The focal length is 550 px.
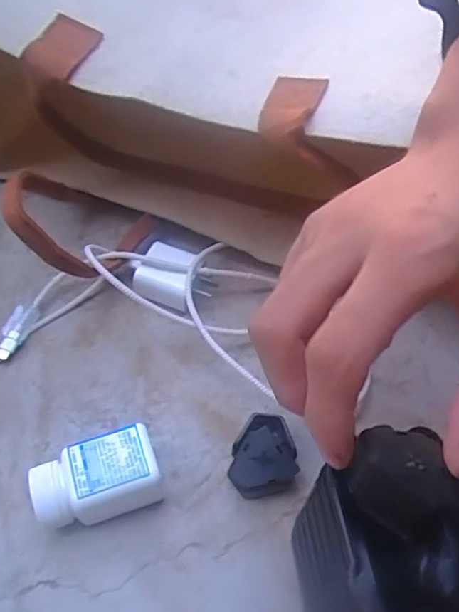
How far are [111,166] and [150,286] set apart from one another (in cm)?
11.5

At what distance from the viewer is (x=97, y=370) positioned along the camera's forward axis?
0.381 m

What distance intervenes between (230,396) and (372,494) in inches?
7.16

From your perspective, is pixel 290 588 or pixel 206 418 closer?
pixel 290 588

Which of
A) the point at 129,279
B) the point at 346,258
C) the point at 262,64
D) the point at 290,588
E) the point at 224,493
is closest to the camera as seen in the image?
the point at 346,258

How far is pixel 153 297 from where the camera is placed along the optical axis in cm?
40.7

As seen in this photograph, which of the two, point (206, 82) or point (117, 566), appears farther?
point (206, 82)

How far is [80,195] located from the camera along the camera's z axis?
0.446 m

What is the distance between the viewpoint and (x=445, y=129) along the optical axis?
231mm

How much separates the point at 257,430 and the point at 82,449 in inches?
4.15

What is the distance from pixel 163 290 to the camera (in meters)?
0.405

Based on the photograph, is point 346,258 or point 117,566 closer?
point 346,258

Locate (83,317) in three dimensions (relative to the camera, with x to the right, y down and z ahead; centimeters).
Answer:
(-10.8, 0.9, 40.6)

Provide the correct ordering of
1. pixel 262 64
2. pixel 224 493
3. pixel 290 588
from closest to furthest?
pixel 290 588 < pixel 224 493 < pixel 262 64

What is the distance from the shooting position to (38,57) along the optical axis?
0.359 meters

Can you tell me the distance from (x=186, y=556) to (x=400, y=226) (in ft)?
0.757

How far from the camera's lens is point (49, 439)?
0.350 meters

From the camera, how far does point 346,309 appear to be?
0.558ft

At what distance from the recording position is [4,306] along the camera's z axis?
0.408m

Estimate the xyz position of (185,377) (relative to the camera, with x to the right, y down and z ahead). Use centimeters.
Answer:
(-3.1, 5.0, 38.1)

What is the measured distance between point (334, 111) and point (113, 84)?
145mm

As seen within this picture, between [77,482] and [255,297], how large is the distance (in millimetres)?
194

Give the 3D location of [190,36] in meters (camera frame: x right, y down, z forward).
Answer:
(-0.028, -0.195, 0.398)
